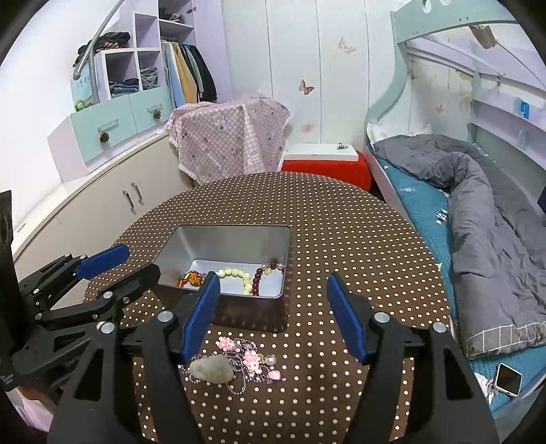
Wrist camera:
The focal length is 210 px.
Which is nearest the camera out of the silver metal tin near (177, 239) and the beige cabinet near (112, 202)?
silver metal tin

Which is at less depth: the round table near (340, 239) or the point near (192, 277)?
point near (192, 277)

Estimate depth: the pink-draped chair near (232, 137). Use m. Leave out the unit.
1.039

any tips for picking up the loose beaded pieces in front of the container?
Grip them lightly and lift slowly, since the strands look tangled and could snag on each other.

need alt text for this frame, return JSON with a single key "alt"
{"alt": "Robot gripper facing a polka-dot covered table with beads in and around an open grey container, in a small bedroom"}

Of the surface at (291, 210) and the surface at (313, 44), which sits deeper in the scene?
surface at (313, 44)

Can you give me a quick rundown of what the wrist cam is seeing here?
It's a small room with a table under a dark polka-dot cover, and black gripper parts with blue pads show at the bottom and left. An open grey container with beads sits on the table, with more beads and a pale lump in front of it. Behind are cabinets and shelves with folded and hanging clothes on the left, and a bunk with grey bedding on the right.

